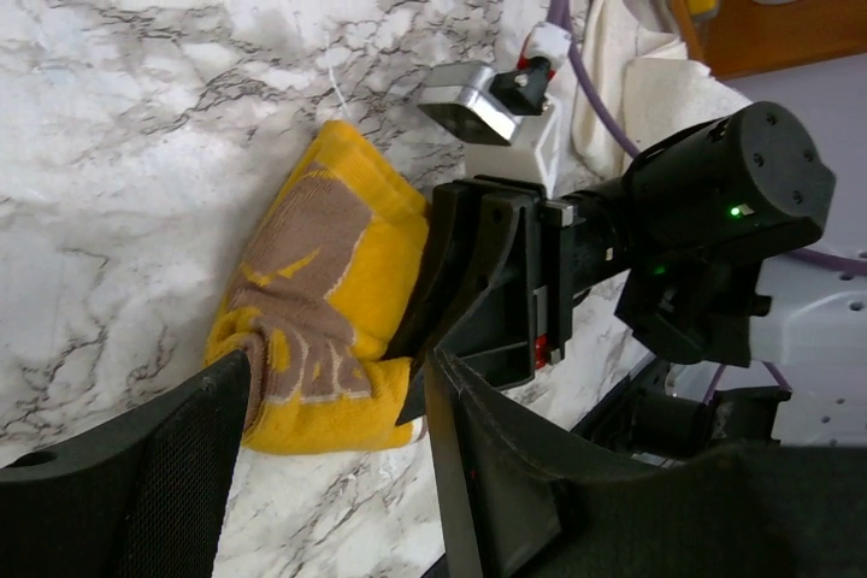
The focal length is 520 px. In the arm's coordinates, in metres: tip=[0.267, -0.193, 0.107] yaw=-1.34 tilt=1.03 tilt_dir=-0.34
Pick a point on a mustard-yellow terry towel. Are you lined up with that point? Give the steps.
Mustard-yellow terry towel: pixel (323, 282)
Where the gripper would land if lowered straight down: (189, 327)
Error right in the image ≈ 0.059 m
Error up in the image ≈ 0.018 m
Image right, in the arm's axes = (cos(yaw), sin(yaw)) = (cos(-1.34), sin(-1.34)) = (0.229, -0.973)
Image up, in the arm's axes = (-sin(yaw), cos(yaw)) = (0.973, 0.229)
Move = error right · image right + error up · image up = 0.059 · (0.229, -0.973) + 0.018 · (0.973, 0.229) = (0.031, -0.053) m
New position = tip + move = (0.267, -0.193) + (0.031, -0.053) = (0.298, -0.246) m
Length of the move = √(0.031² + (-0.053)²) = 0.061 m
Lined up (within 0.02 m)? 0.061 ≥ 0.02, so no
